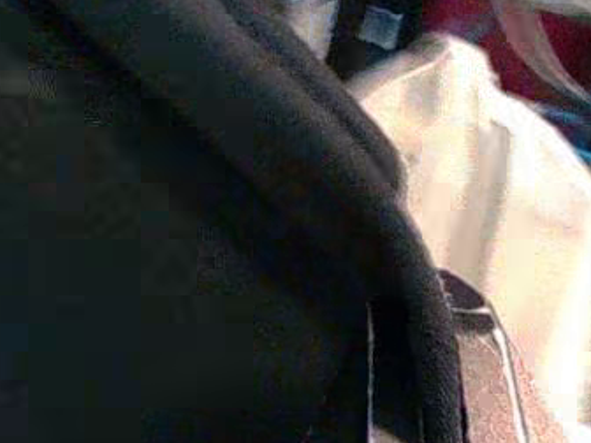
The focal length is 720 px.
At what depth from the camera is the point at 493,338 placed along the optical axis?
0.252 ft

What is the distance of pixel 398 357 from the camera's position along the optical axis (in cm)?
7.5

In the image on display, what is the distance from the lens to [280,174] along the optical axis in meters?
0.09

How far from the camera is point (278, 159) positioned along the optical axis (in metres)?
0.08

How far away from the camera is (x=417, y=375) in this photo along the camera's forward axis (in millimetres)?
73

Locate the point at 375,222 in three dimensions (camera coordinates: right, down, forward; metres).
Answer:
(0.009, 0.000, 0.080)

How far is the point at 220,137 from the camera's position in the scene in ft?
0.28

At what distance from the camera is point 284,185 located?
3.40 inches

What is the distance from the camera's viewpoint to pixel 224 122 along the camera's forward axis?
0.08 m

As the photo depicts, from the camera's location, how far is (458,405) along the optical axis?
0.230 ft
